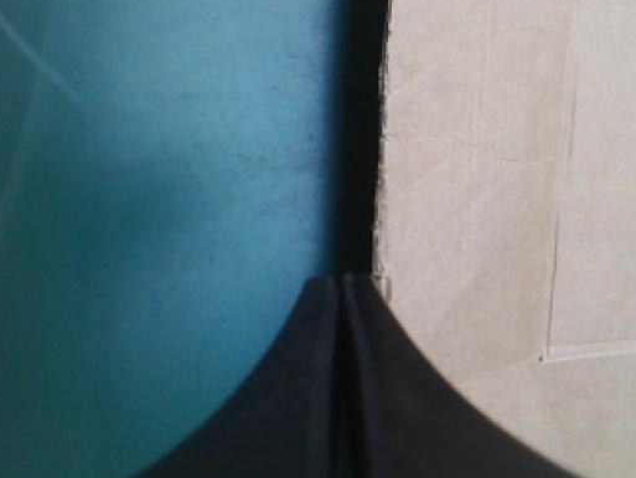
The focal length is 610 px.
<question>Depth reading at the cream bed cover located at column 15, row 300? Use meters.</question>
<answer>cream bed cover not found</answer>
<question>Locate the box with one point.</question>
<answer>column 500, row 142</answer>
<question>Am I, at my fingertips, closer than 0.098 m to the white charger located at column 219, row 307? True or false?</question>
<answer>can't see any white charger</answer>
